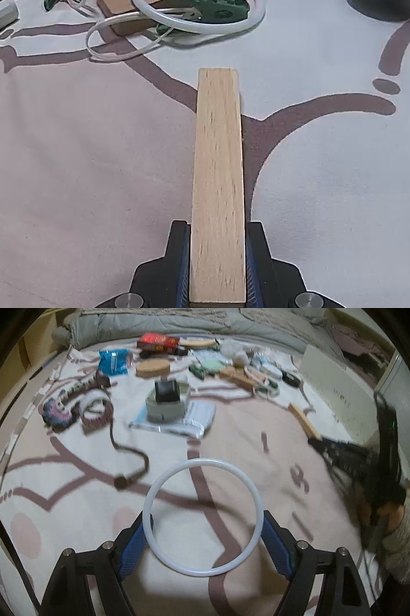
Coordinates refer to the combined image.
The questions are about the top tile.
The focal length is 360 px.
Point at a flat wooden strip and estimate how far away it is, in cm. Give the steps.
Position in the image: (219, 162)
Edges: (191, 191), (244, 191)
Span in the image = 244 − 191 = 53 px
Real span ≈ 1.7 cm
Distance = focal length × real span ÷ span in the image = 360 × 1.7 ÷ 53 = 11.5 cm
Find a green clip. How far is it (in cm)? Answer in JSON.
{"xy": [201, 2], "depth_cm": 18.4}
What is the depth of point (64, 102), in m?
0.16
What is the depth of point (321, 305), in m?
0.08
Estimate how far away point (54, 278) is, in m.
0.10
